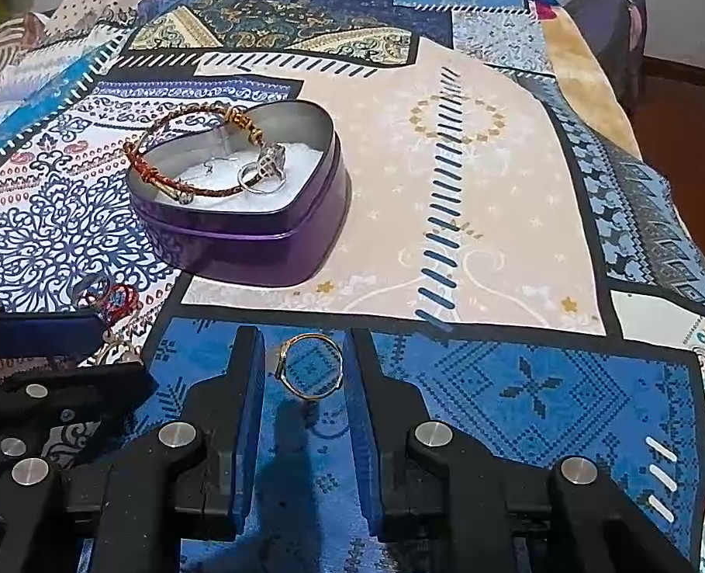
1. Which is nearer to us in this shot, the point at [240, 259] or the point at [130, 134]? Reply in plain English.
Between the point at [240, 259] and the point at [130, 134], the lens is nearest to the point at [240, 259].
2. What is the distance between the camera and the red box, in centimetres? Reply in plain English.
I can't answer that: there isn't a red box in the photo.
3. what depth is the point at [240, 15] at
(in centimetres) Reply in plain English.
The distance between the lens and the point at [240, 15] is 35.0 cm.
